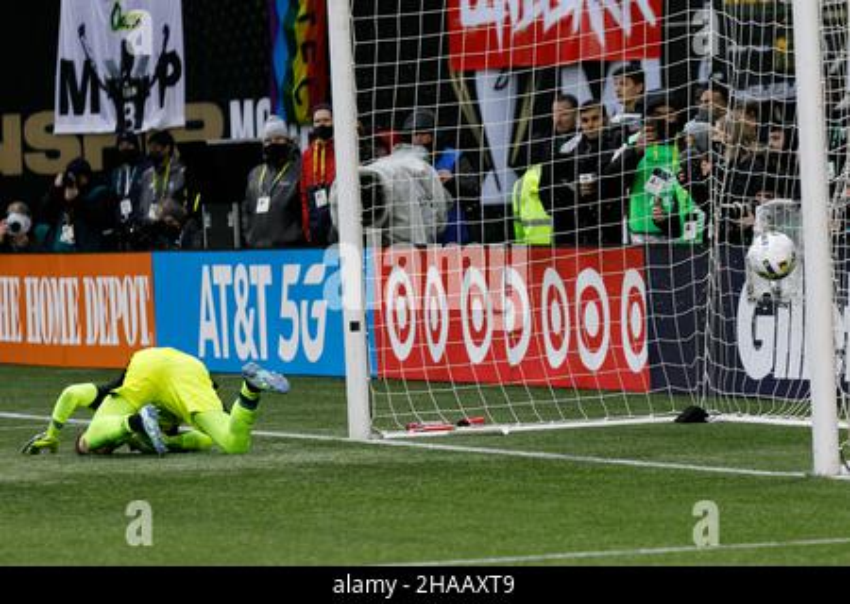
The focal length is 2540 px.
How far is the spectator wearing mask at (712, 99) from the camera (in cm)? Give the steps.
Edge pixels: (718, 81), (709, 122)
True size ≈ 29.4 cm
Apparent size = √((718 - 709)² + (122 - 81)²) = 42 px
Distance from the camera = focal length × true size / apparent size = 2540 × 29.4 / 42 = 1778.0 cm
